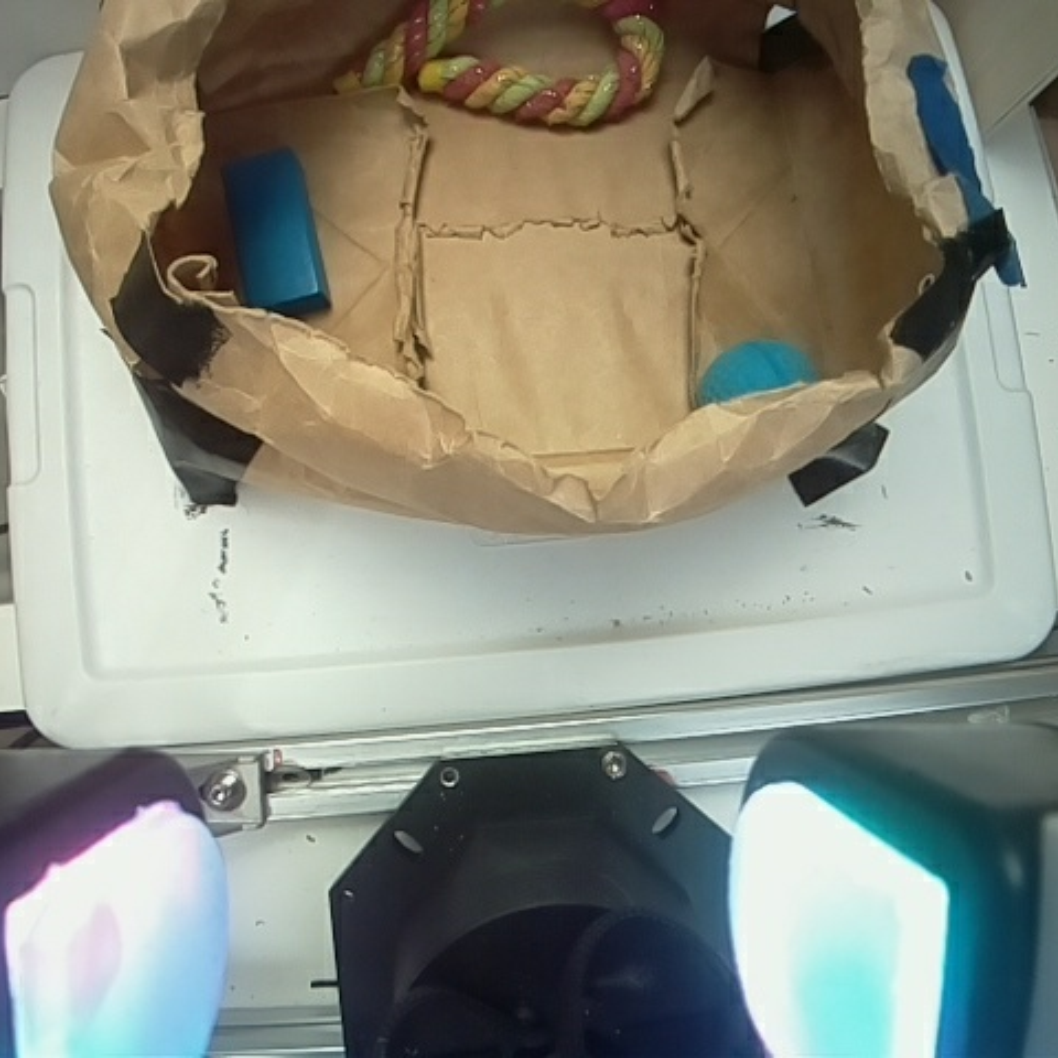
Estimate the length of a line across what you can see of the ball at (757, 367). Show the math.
Actual size ~ 3.5 cm
Edge pixels: (701, 379), (805, 357)
Size in the image = sqrt((805 - 701)**2 + (379 - 357)**2) = 106 px
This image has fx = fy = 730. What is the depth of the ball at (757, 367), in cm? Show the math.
Distance from the camera = focal length * actual size / size in the image = 730 * 3.5 / 106 = 24.1 cm
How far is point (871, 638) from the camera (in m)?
0.27
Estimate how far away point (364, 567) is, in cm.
28.0
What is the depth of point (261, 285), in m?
0.27
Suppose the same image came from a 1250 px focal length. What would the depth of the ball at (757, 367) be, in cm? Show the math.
Distance from the camera = focal length * actual size / size in the image = 1250 * 3.5 / 106 = 41.3 cm
